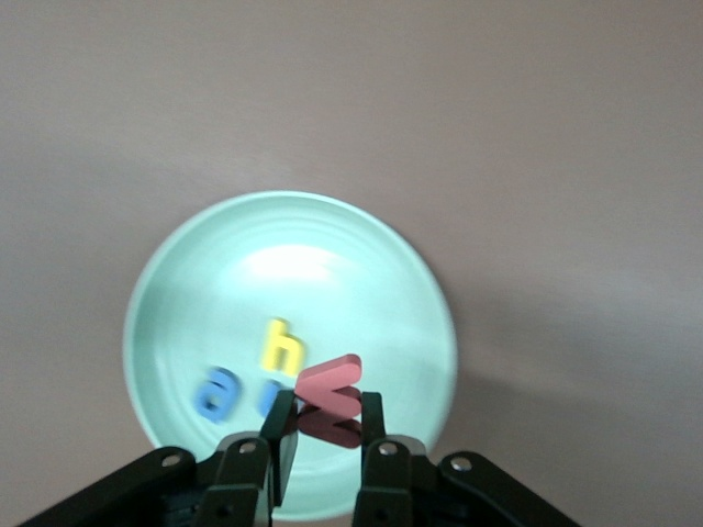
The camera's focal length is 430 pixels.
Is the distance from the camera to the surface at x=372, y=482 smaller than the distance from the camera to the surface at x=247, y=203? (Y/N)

Y.

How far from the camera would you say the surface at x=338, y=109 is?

27.2 cm.

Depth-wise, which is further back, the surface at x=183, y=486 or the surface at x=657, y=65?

The surface at x=657, y=65.

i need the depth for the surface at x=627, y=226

26.0 cm.

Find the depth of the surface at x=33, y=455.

29.9 cm.

